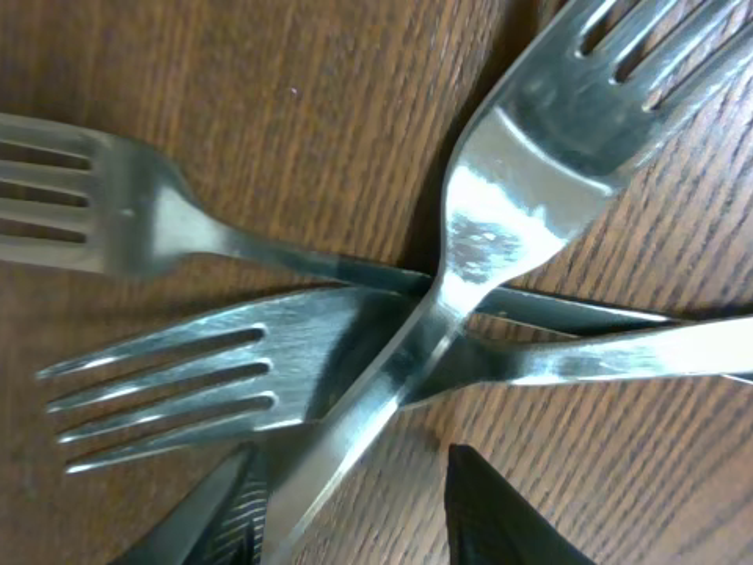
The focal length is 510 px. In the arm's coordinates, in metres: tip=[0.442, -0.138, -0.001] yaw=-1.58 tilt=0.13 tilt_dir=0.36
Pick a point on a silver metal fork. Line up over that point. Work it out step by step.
Silver metal fork: pixel (308, 336)
Spot straight below the gripper: (350, 455)
Error right in the image ≈ -0.008 m
Error up in the image ≈ 0.024 m
Image right, in the arm's axes = (cos(yaw), sin(yaw)) = (cos(-1.58), sin(-1.58)) = (-0.009, -1.000)
Image up, in the arm's axes = (-sin(yaw), cos(yaw)) = (1.000, -0.009)
Move = error right · image right + error up · image up = -0.008 · (-0.009, -1.000) + 0.024 · (1.000, -0.009) = (0.024, 0.008) m
Goal = tip + move = (0.442, -0.138) + (0.024, 0.008) = (0.466, -0.130) m
Distance to move = √(0.024² + 0.008²) = 0.025 m
Lined up to begin with (within 0.02 m)? 0.025 ≥ 0.02, so no
